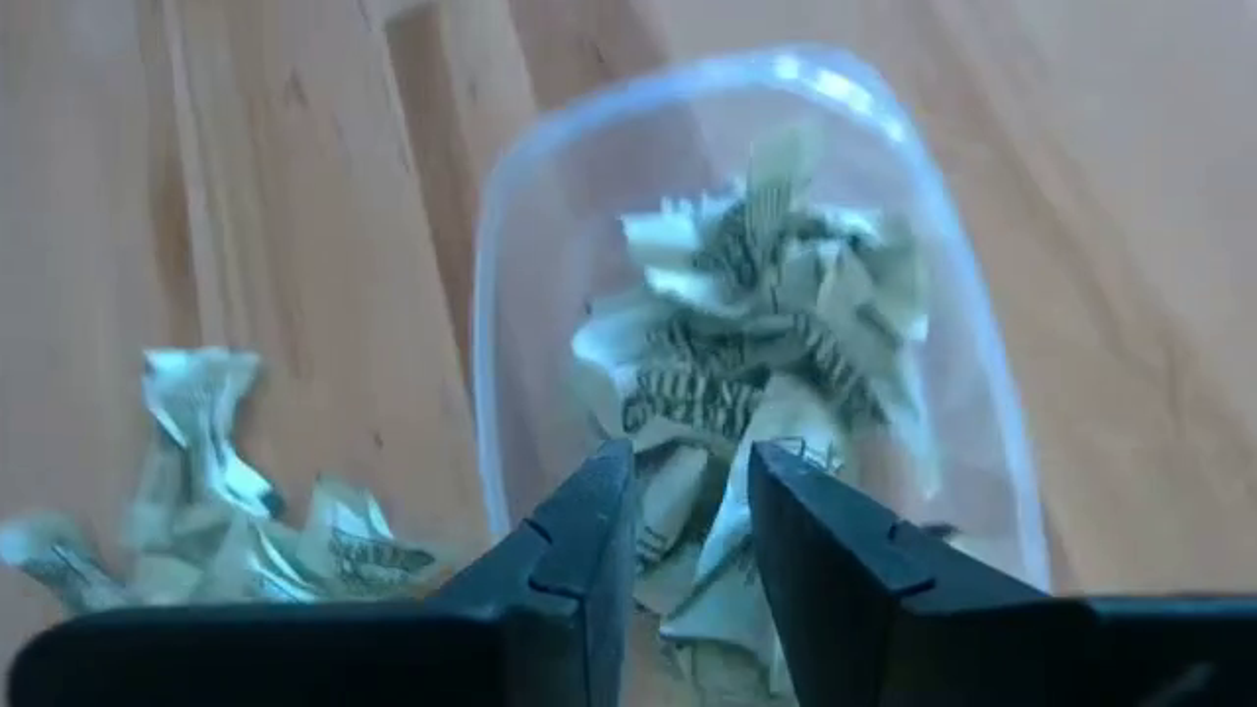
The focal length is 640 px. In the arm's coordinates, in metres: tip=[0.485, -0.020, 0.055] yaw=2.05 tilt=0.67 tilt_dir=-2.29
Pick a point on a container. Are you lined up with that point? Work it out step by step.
Container: pixel (649, 140)
Spot straight below the gripper: (716, 472)
Error right in the image ≈ -0.022 m
Error up in the image ≈ 0.101 m
Image right, in the arm's axes = (cos(yaw), sin(yaw)) = (cos(2.05), sin(2.05)) = (-0.461, 0.887)
Image up, in the arm's axes = (-sin(yaw), cos(yaw)) = (-0.887, -0.461)
Move = error right × image right + error up × image up = -0.022 × (-0.461, 0.887) + 0.101 × (-0.887, -0.461) = (-0.079, -0.066) m
Target = tip + move = (0.485, -0.020) + (-0.079, -0.066) = (0.406, -0.086) m
Distance to move = √((-0.079)² + (-0.066)²) = 0.103 m
Lined up (within 0.02 m)? 0.103 ≥ 0.02, so no
